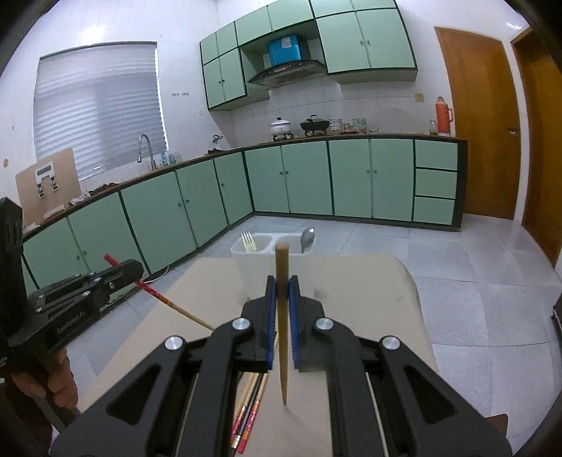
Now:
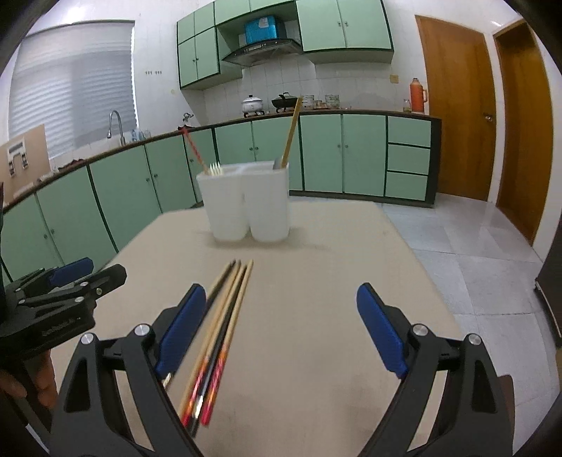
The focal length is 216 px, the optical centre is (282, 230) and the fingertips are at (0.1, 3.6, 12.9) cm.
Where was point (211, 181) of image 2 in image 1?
[246, 255]
